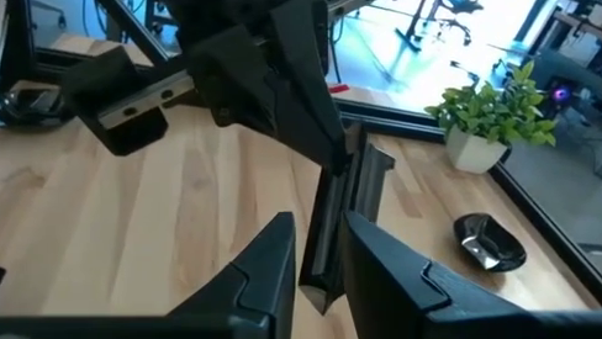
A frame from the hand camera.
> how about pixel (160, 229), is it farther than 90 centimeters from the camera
No.
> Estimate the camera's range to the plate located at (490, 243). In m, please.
Approximately 0.49 meters.
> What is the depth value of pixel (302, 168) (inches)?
Looks like 22 inches.
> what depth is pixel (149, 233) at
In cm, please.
Depth: 38 centimeters.
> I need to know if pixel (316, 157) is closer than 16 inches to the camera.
Yes.
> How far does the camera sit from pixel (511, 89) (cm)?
61 centimeters, roughly.
